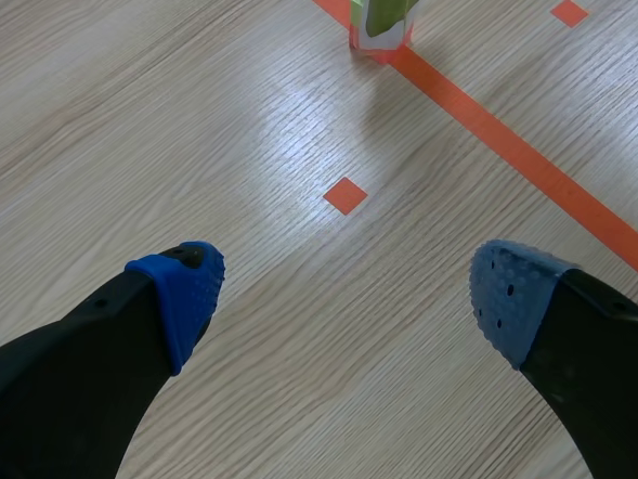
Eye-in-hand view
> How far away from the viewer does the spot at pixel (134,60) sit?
I'd estimate 12.1 inches.
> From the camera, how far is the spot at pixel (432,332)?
The camera is 9.4 inches from the spot at pixel (432,332).
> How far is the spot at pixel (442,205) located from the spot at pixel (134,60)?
The distance is about 9.5 inches.
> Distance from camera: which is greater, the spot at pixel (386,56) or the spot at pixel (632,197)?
I think the spot at pixel (386,56).
